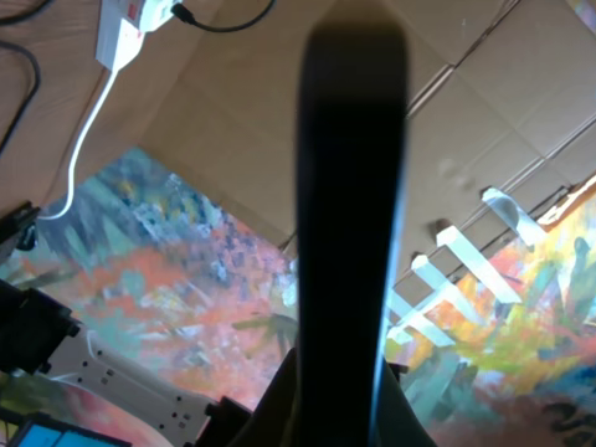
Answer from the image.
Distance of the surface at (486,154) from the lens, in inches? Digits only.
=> 36.2
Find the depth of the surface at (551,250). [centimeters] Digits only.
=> 103.3
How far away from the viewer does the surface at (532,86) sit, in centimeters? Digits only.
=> 83.6
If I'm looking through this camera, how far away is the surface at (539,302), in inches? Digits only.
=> 44.1
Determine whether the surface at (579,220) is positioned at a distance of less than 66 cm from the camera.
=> No.
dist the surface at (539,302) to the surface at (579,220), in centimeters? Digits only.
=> 27.3
